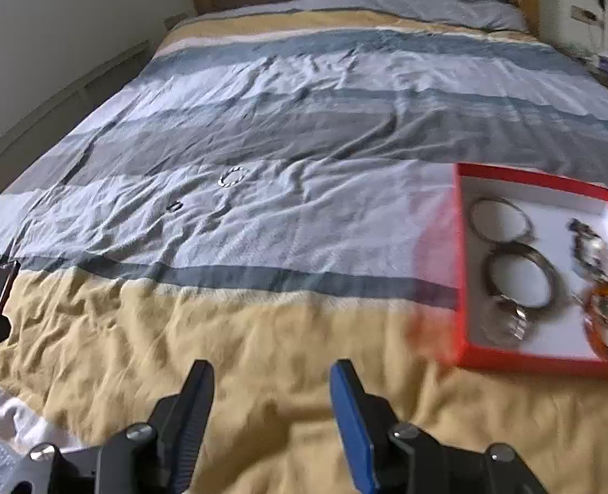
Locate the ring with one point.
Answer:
[175, 206]

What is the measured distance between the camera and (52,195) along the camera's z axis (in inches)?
20.07

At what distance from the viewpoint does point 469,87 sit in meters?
0.55

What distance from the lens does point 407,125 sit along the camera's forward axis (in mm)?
457

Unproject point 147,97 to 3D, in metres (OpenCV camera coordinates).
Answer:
(-0.441, -0.451, 0.837)

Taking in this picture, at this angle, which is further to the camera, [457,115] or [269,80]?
[269,80]

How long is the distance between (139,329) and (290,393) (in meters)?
0.15

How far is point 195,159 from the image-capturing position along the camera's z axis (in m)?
0.48

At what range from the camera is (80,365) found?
9.80 inches

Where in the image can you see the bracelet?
(234, 177)

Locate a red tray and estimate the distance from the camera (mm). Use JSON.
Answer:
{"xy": [462, 251], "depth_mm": 244}

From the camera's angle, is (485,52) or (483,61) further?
(485,52)

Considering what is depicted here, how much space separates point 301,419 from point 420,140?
37.4cm

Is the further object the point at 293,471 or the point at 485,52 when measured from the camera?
the point at 485,52

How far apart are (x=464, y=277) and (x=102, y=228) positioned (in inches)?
16.69

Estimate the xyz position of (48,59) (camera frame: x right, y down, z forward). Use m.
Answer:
(-1.210, -0.978, 1.104)

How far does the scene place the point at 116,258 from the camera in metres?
0.35

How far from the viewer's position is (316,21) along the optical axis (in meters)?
1.13

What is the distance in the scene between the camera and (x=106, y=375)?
0.24 metres

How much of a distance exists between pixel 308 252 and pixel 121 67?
6.659ft
